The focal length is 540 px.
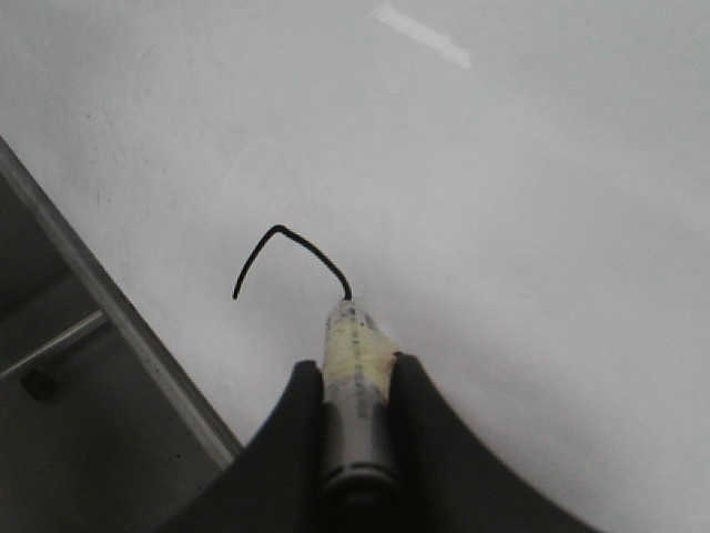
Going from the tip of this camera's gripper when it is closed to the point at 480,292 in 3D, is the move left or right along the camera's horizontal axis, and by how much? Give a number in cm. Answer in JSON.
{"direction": "right", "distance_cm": 3.9}

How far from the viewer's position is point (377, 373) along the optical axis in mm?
107

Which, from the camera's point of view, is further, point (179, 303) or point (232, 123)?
point (179, 303)

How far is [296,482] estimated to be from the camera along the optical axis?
7.1 cm

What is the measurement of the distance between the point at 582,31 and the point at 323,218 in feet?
0.352

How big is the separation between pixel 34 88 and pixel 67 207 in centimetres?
7.6

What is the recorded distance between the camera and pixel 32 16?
0.323 metres

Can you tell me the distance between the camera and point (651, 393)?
0.151 metres

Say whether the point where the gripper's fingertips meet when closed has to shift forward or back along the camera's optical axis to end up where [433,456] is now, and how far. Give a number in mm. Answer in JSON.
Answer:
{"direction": "back", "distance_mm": 40}

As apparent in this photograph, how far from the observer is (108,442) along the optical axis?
43.09 inches

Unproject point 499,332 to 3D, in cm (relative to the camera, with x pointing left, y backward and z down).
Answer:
(-4.5, -17.4, 2.5)

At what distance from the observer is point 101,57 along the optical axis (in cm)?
28.4

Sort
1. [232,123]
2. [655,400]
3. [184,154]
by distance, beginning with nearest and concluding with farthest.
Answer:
1. [655,400]
2. [232,123]
3. [184,154]

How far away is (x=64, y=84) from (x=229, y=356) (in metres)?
0.186

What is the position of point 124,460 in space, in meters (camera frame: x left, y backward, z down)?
(0.456, -1.065, 0.398)

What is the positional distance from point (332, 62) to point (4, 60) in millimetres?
273

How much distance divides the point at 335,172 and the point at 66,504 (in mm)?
1163

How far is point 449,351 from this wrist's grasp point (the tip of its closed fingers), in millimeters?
74

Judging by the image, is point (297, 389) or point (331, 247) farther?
point (331, 247)

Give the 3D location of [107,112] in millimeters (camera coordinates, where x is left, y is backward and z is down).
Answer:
(132, -287, -74)

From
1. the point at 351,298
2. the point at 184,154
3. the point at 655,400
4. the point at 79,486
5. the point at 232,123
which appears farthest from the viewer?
the point at 79,486

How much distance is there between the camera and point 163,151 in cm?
26.3

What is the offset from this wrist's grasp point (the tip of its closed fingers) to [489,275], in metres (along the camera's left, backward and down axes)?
(-0.041, -0.056, -0.025)

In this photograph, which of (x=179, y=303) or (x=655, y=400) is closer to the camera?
(x=655, y=400)

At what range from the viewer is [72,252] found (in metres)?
0.320

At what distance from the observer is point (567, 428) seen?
0.166 metres

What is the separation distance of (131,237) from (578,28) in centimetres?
23.3
